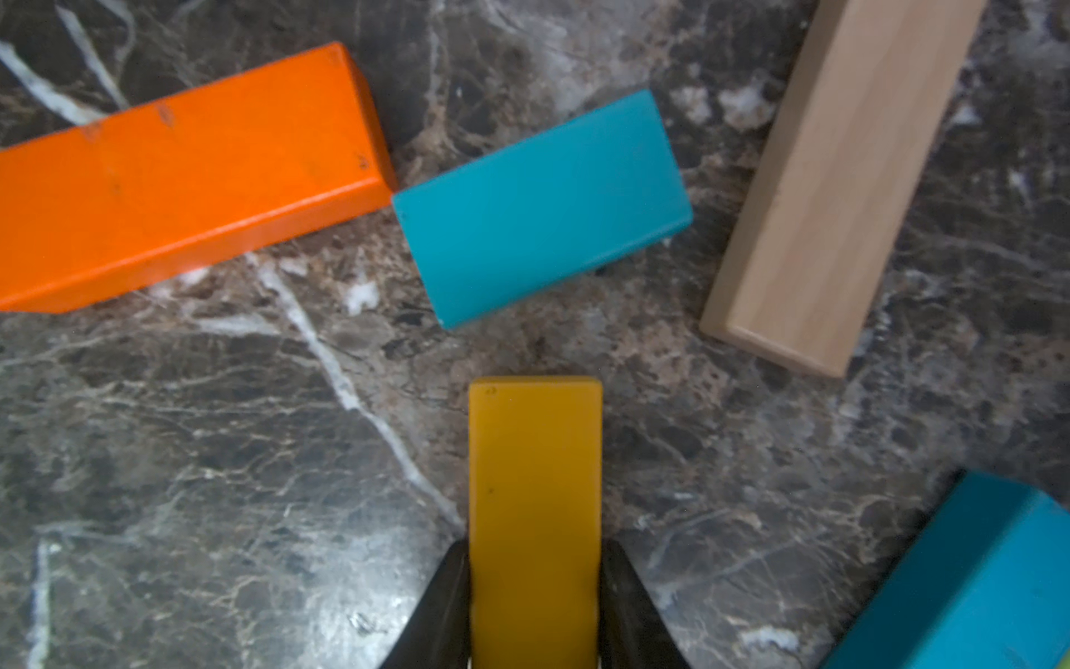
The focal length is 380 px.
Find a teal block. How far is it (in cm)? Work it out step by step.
Position in the image: (529, 217)
Opposite edges: (416, 264), (673, 156)
Size in pixels = √((673 − 416)² + (264 − 156)²) = 279 px
Actual size ≈ 6.0 cm
Distance = focal length × actual size ÷ size in pixels = 380 × 6.0 ÷ 279 = 8.2 cm
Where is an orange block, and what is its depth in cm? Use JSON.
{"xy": [254, 159], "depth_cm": 8.1}
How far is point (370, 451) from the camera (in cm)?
9.7
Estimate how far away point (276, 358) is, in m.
0.095
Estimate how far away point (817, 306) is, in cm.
8.4
